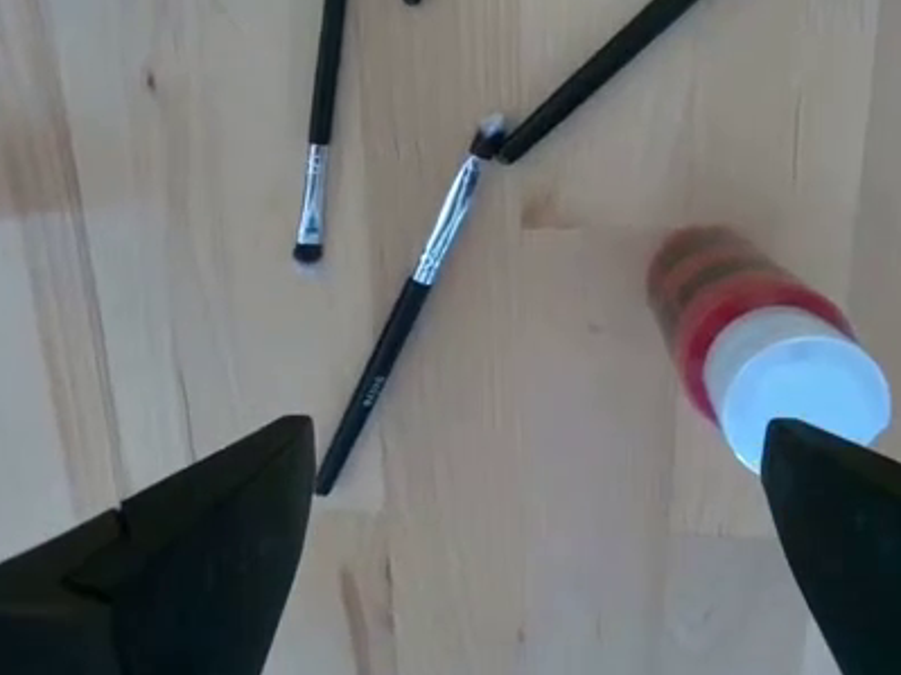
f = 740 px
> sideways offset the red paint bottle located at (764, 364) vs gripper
right: 36 millimeters
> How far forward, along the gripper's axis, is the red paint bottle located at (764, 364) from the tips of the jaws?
14 millimeters
